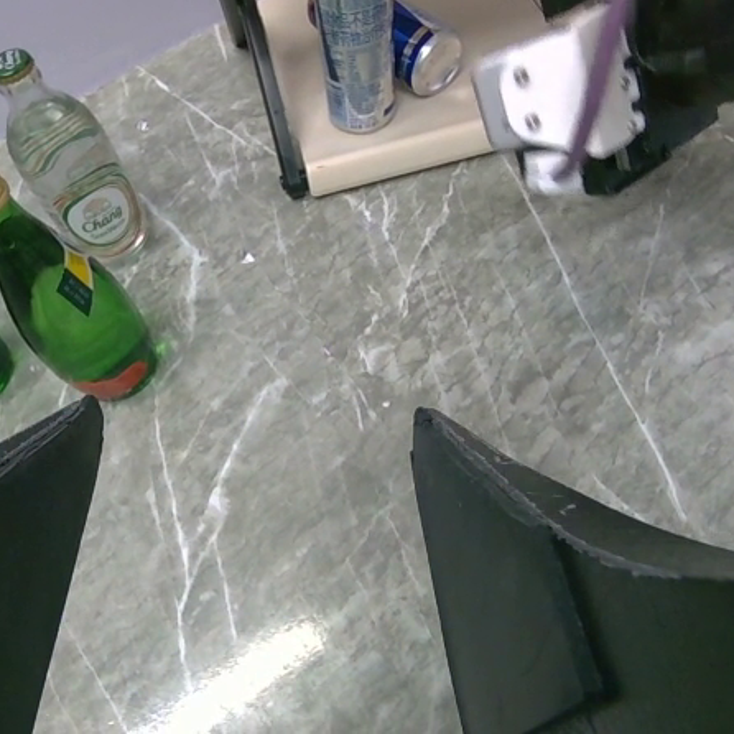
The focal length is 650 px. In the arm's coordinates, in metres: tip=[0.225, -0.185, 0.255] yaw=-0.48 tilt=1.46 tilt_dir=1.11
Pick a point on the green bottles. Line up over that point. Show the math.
Green bottles: pixel (69, 297)
Spot straight below the gripper: (340, 615)
Error right in the image: about -0.137 m
Error up in the image: about 0.148 m
Image right, in the arm's axes = (cos(yaw), sin(yaw)) = (cos(-0.48), sin(-0.48)) = (0.887, -0.462)
Image up, in the arm's axes = (-sin(yaw), cos(yaw)) = (0.462, 0.887)
Move = error right * image right + error up * image up = -0.137 * (0.887, -0.462) + 0.148 * (0.462, 0.887) = (-0.053, 0.195) m
Target = tip + move = (0.225, -0.185) + (-0.053, 0.195) = (0.172, 0.010) m
Distance to move = sqrt((-0.053)^2 + 0.195^2) = 0.202 m
Already lined up (within 0.02 m)? 0.202 >= 0.02, so no
